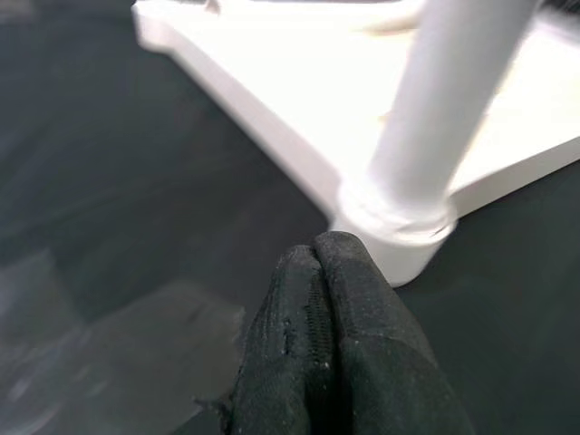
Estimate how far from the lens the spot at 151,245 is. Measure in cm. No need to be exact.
18 cm
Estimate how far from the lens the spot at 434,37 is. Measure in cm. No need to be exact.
11 cm
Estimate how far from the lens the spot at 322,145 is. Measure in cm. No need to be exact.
21 cm
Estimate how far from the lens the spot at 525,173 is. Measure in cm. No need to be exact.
24 cm
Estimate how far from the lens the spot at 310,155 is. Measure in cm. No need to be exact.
21 cm
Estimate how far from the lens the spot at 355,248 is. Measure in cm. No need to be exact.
8 cm
